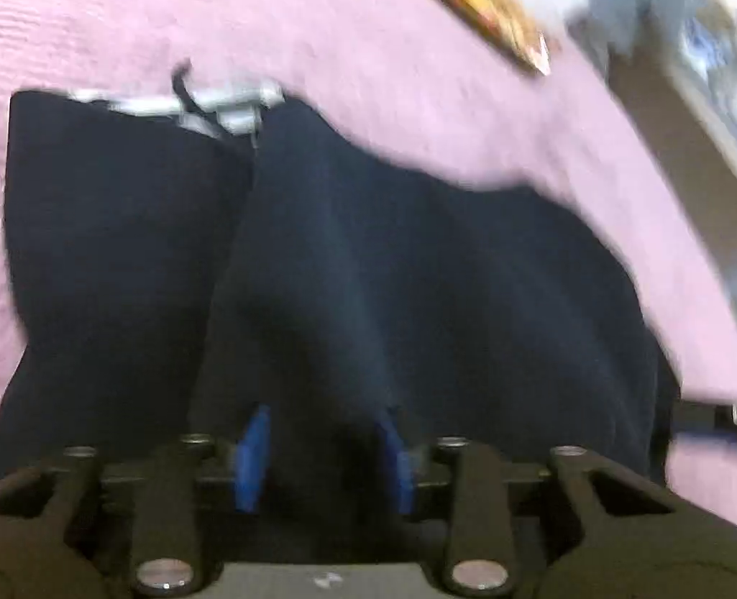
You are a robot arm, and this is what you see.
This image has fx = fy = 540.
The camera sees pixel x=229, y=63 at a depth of 36 cm.
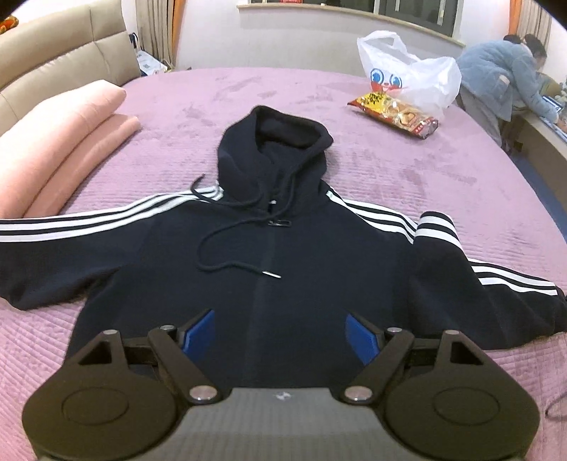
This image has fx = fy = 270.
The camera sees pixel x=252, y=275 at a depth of 34 cm.
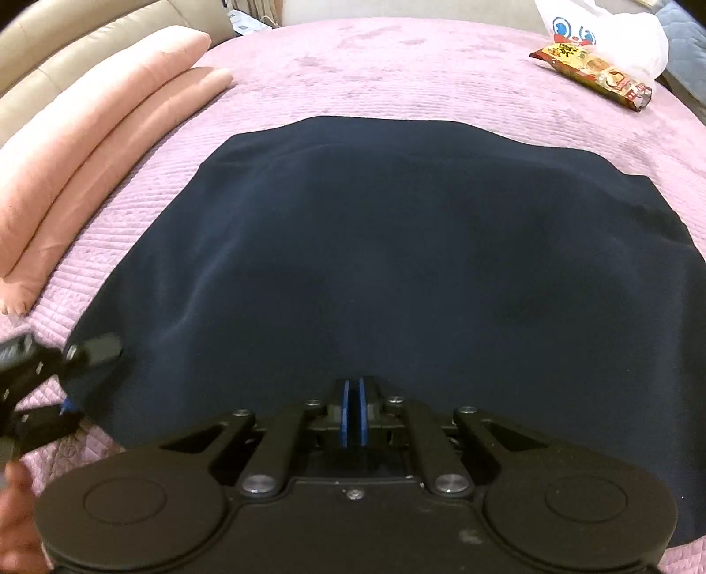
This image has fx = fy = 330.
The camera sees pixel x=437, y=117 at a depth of 34 cm.
